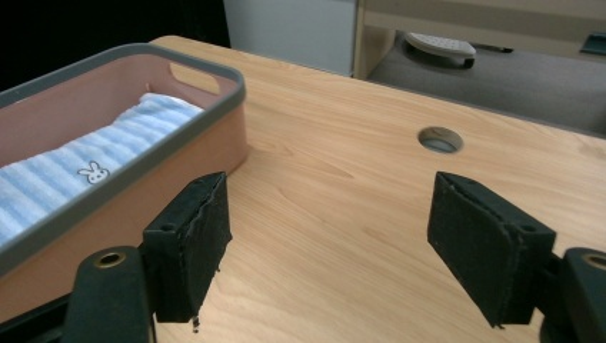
What distance separates the surface at (x=315, y=307) from the camera (cm)? Reply in plain English.
The surface at (x=315, y=307) appears at a camera distance of 22.3cm.
Depth reading at the surface at (x=297, y=33) (cm)? Reply in plain English.
The z-distance from the camera to the surface at (x=297, y=33) is 147.4cm.
How far from the basket at (x=177, y=156) is the surface at (x=273, y=316) (cm)? Reply in plain English.
The vector from the surface at (x=273, y=316) to the basket at (x=177, y=156) has a length of 14.1cm.
